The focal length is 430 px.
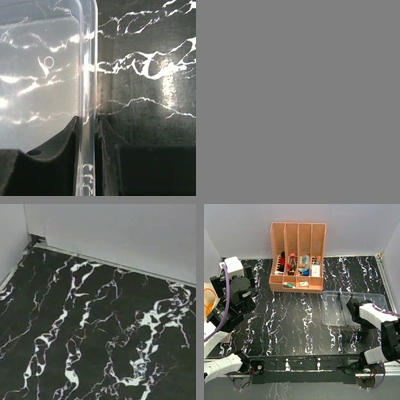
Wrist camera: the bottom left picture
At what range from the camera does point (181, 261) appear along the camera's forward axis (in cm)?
74.0

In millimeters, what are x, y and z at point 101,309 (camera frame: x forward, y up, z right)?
(696, -13, 2)

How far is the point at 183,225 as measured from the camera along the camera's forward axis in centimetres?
70.2

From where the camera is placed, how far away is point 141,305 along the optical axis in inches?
27.73

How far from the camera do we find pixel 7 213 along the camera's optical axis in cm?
73.5

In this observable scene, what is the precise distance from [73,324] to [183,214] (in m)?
0.23

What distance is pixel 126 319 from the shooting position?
0.68 meters

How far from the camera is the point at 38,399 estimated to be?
578 mm

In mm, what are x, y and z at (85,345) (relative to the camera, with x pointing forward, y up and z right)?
(646, -65, -20)

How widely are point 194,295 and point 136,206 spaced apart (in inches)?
6.45

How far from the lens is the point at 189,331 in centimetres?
67.0

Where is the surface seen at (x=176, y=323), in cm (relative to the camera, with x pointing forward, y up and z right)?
(68.0, -3.4, 11.2)

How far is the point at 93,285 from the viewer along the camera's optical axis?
73.1 cm

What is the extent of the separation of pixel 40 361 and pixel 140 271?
0.24m

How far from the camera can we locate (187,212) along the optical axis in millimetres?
686
